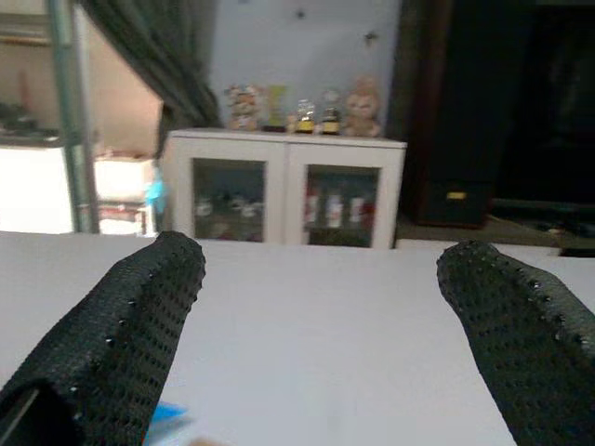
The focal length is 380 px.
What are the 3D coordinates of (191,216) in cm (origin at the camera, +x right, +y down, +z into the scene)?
(-30.6, -0.9, 111.2)

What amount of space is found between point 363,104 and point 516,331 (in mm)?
1219

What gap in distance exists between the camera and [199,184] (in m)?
1.108

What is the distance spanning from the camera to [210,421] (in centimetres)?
28.5

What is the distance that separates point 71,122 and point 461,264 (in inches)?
58.68

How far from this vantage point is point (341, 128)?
1.264 metres

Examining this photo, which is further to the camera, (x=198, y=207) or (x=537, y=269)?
(x=198, y=207)

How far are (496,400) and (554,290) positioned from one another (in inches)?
1.14

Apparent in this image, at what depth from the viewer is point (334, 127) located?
4.084 feet

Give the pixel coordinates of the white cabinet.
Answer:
(284, 191)

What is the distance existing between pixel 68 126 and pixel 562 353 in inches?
59.87

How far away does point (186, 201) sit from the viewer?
1.100 metres

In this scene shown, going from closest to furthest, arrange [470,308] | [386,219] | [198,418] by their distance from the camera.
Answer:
[470,308] < [198,418] < [386,219]

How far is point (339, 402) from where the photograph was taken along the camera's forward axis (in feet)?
1.019

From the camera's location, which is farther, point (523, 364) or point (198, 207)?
point (198, 207)

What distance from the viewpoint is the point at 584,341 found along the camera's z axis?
2.37 inches

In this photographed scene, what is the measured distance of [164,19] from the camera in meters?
1.147

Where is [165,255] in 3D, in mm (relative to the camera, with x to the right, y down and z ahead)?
(-28, 8, 82)
